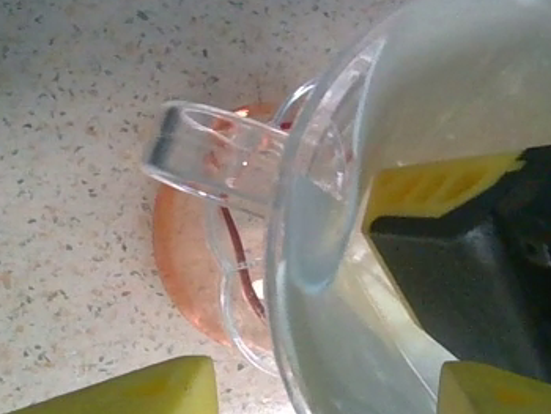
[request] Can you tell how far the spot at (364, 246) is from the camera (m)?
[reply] About 0.141m
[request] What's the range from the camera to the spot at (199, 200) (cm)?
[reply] About 25.9cm
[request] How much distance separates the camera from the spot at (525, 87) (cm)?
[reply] About 13.2cm
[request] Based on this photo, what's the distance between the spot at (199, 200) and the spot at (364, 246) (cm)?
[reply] About 13.0cm
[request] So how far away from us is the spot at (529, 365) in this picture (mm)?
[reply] About 116mm
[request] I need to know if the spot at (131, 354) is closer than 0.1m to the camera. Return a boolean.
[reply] False
